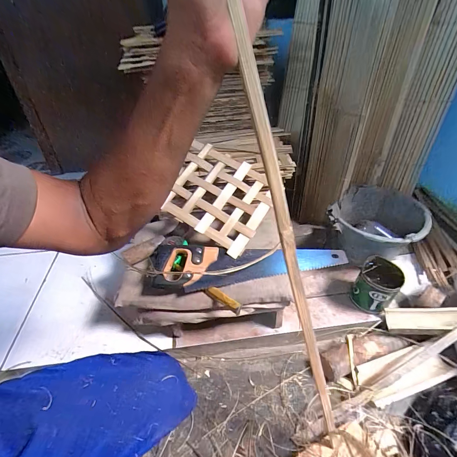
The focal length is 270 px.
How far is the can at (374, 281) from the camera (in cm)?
72.5
